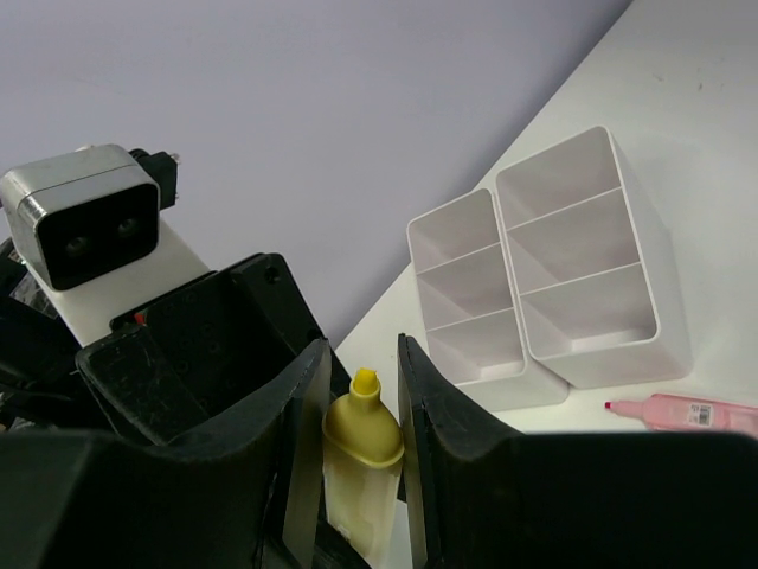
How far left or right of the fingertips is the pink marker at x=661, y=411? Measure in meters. right by 0.203 meters
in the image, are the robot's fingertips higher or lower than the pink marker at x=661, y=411 higher
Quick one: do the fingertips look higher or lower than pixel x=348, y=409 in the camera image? higher
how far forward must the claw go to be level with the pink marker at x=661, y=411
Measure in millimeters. 61 millimeters
